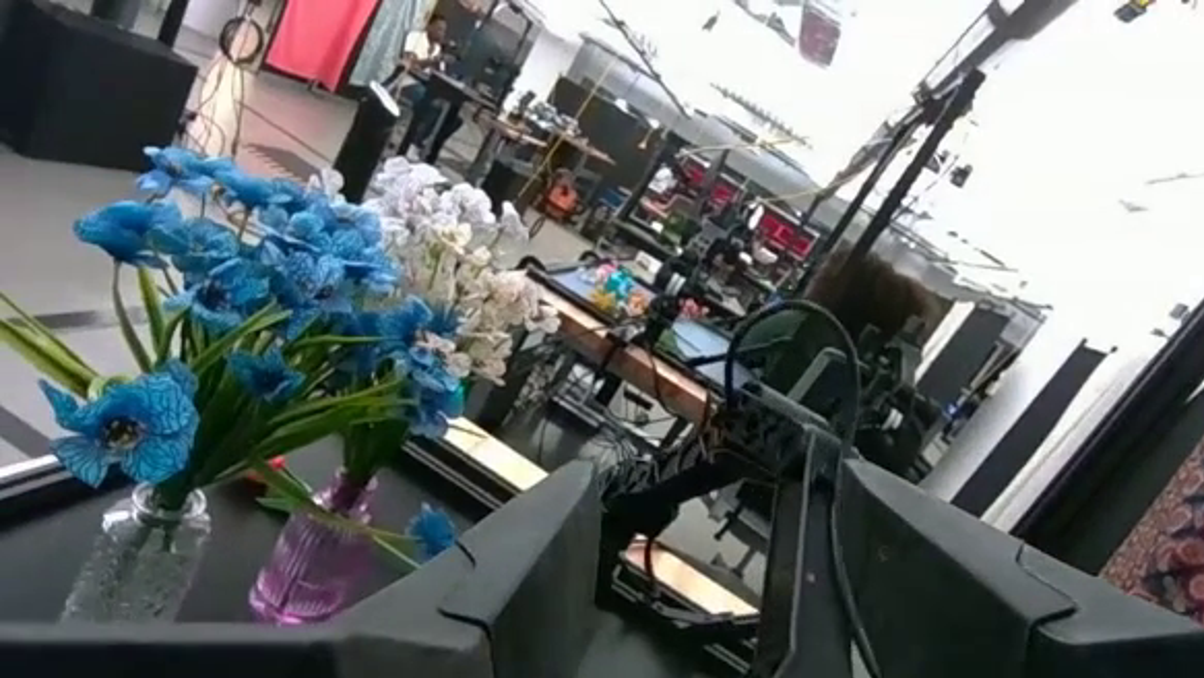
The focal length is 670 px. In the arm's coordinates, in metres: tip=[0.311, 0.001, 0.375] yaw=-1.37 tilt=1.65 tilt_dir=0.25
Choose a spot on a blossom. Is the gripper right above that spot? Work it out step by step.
Blossom: pixel (116, 228)
Spot straight below the gripper: below the picture
Error right in the picture ≈ -0.216 m
Error up in the picture ≈ 0.165 m
Picture right, in the arm's axes = (cos(yaw), sin(yaw)) = (cos(-1.37), sin(-1.37)) = (0.199, -0.980)
Picture up, in the arm's axes = (-sin(yaw), cos(yaw)) = (0.980, 0.199)
Move = error right * picture right + error up * picture up = -0.216 * (0.199, -0.980) + 0.165 * (0.980, 0.199) = (0.119, 0.245) m
New position = tip + move = (0.311, 0.001) + (0.119, 0.245) = (0.430, 0.246) m
Length of the move = sqrt(0.119^2 + 0.245^2) = 0.272 m
Lined up (within 0.02 m)? 0.272 >= 0.02, so no
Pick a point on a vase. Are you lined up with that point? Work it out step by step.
Vase: pixel (139, 569)
Spot straight below the gripper: below the picture
Error right in the picture ≈ -0.184 m
Error up in the picture ≈ 0.223 m
Picture right, in the arm's axes = (cos(yaw), sin(yaw)) = (cos(-1.37), sin(-1.37)) = (0.199, -0.980)
Picture up, in the arm's axes = (-sin(yaw), cos(yaw)) = (0.980, 0.199)
Move = error right * picture right + error up * picture up = -0.184 * (0.199, -0.980) + 0.223 * (0.980, 0.199) = (0.182, 0.225) m
New position = tip + move = (0.311, 0.001) + (0.182, 0.225) = (0.493, 0.226) m
Length of the move = sqrt(0.182^2 + 0.225^2) = 0.289 m
Lined up (within 0.02 m)? 0.289 >= 0.02, so no
